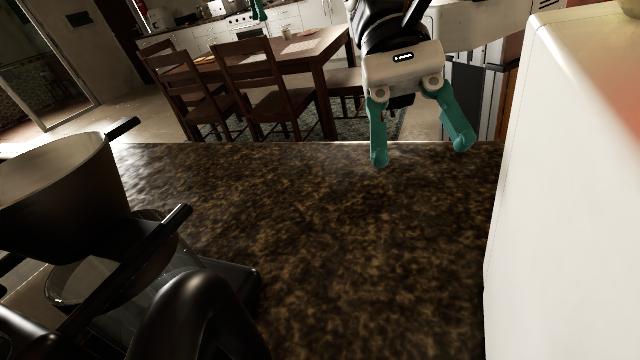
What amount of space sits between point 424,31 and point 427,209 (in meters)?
0.230

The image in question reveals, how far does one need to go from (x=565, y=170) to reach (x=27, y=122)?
857.2 centimetres

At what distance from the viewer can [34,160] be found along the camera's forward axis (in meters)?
0.256

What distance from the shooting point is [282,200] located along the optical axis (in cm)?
49.0

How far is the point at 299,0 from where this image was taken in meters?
3.477

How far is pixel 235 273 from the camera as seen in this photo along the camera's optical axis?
1.150ft

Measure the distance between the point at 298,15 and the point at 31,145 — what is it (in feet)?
10.839

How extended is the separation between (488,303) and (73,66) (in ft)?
23.042

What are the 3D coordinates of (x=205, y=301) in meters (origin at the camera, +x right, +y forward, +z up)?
(-0.048, 0.120, -0.051)

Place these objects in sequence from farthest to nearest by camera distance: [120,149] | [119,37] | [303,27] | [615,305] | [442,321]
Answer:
[119,37]
[303,27]
[120,149]
[442,321]
[615,305]

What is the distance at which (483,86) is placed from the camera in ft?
2.504

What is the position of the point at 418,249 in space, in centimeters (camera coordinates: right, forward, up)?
(12.1, 35.2, -8.5)

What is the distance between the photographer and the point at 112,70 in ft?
18.742

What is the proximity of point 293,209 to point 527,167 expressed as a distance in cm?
36.1

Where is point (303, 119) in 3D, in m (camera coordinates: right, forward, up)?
(-0.167, 2.893, 0.611)

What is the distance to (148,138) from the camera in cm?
351.7

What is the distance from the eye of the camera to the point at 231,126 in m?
3.189

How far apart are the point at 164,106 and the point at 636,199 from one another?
5.210 m

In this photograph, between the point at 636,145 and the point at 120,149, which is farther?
the point at 120,149

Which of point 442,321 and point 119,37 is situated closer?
point 442,321

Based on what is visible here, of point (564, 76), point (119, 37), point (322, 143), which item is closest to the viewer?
point (564, 76)

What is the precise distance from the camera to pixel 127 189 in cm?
65.3

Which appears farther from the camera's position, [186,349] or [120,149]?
[120,149]
